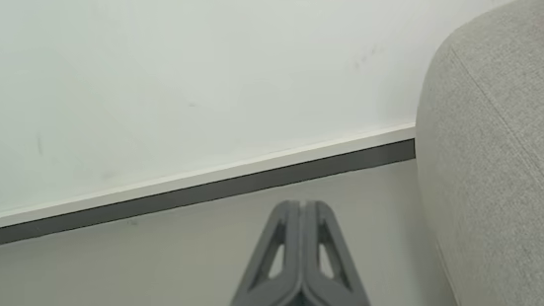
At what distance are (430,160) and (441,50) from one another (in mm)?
113

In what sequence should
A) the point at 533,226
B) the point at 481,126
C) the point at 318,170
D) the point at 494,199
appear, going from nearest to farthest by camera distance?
the point at 533,226
the point at 494,199
the point at 481,126
the point at 318,170

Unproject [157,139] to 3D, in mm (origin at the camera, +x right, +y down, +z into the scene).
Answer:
(-196, -22, 845)

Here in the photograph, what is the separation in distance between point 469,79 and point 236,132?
1.610 ft

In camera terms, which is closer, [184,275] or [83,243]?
[184,275]

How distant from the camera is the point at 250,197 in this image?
88.8 centimetres

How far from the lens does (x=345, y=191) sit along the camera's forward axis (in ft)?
2.715

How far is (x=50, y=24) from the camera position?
74.0 cm

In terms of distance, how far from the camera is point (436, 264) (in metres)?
0.648

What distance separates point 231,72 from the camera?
770mm

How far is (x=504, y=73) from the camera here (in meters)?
0.363

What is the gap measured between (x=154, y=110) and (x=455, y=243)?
56.5 cm

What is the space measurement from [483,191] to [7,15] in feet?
2.318

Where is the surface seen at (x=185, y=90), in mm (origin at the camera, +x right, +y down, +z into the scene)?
(-139, -99, 791)

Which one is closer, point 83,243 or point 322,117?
point 322,117

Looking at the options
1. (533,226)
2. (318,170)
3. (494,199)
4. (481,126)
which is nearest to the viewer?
(533,226)

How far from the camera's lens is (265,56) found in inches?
29.62

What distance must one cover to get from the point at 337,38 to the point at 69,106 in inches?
17.49

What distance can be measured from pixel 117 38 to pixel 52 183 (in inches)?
12.72

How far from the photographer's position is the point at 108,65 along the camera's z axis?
0.771m

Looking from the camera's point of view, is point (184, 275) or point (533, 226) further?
point (184, 275)

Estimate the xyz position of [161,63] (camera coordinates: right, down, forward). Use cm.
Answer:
(-17.0, -13.7, 76.7)

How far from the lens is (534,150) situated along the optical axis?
29.5 centimetres
